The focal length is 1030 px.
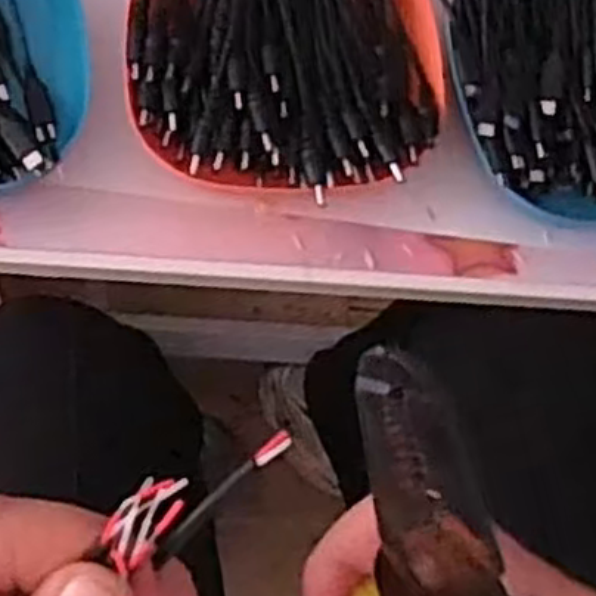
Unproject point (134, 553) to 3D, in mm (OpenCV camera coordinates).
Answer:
(-28, 44, 182)

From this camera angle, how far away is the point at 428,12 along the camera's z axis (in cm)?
45.9

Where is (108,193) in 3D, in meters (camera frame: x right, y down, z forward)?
(-0.084, -0.046, 0.450)

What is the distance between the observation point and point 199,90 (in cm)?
43.1

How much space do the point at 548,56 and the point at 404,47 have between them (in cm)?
6.3

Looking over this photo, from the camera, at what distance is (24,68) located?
1.480ft

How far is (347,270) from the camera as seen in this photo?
17.51 inches

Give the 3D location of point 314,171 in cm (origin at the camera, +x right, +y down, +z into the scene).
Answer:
(0.7, -5.2, 42.2)

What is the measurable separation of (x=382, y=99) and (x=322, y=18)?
50mm

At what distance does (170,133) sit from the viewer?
0.432 meters

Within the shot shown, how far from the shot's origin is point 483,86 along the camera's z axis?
445mm

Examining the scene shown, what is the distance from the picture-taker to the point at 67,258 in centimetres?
43.7

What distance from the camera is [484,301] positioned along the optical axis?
449 millimetres

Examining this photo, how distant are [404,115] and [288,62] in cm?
5.5

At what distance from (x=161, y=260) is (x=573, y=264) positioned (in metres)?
0.179

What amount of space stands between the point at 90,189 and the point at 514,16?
20.5 centimetres

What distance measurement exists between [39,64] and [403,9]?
0.553 feet

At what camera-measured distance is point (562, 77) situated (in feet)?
1.473
